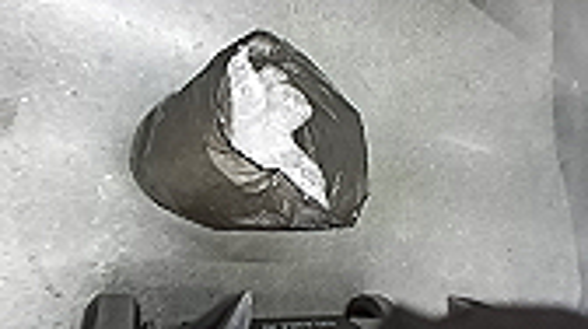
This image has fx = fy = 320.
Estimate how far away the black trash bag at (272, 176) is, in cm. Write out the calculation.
Actual size ≈ 26.6 cm
Edges: (189, 83), (320, 229)
Apparent size = sqrt((320 - 189)^2 + (229 - 83)^2) = 196 px
Distance = focal length * actual size / apparent size = 320 * 26.6 / 196 = 43.4 cm
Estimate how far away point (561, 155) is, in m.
1.516
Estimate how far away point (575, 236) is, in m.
1.628
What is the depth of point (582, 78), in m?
1.526
